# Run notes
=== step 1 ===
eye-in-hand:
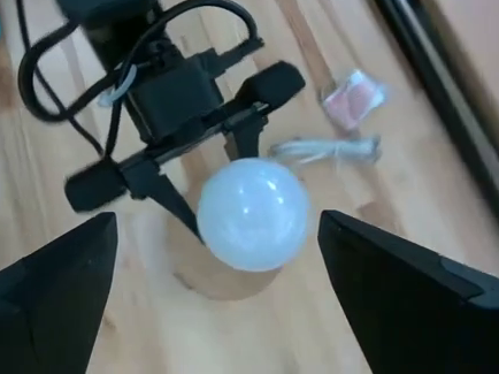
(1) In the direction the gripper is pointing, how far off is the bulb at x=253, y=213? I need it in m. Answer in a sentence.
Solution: That'd be 0.066m.
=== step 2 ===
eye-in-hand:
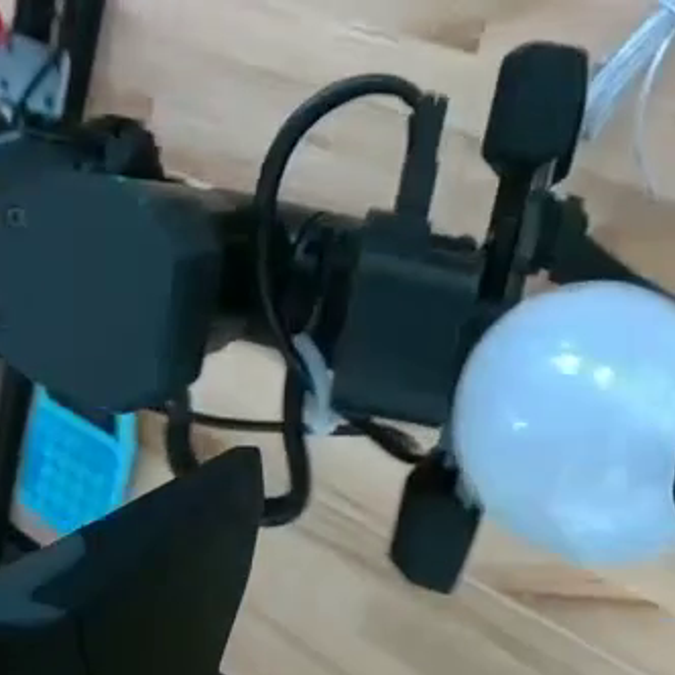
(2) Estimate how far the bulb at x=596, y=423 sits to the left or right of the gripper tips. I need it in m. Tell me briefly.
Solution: Roughly 0.021m right.
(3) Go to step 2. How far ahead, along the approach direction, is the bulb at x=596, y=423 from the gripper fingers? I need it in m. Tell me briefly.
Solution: Something like 0.018m.
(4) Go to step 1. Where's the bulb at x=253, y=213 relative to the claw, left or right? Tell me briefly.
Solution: The bulb at x=253, y=213? right.
